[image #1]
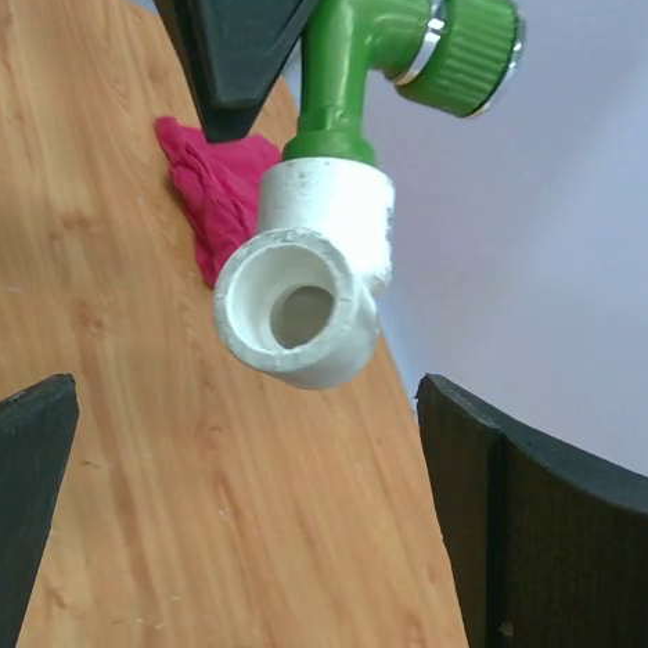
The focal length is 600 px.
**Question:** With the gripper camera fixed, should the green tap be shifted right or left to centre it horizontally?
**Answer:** left

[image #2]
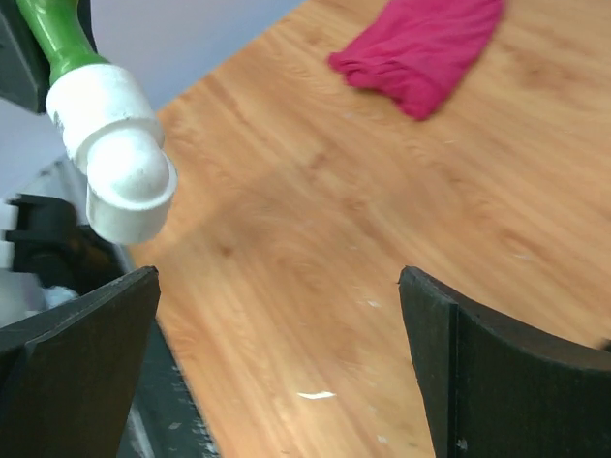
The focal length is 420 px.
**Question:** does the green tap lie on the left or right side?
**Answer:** left

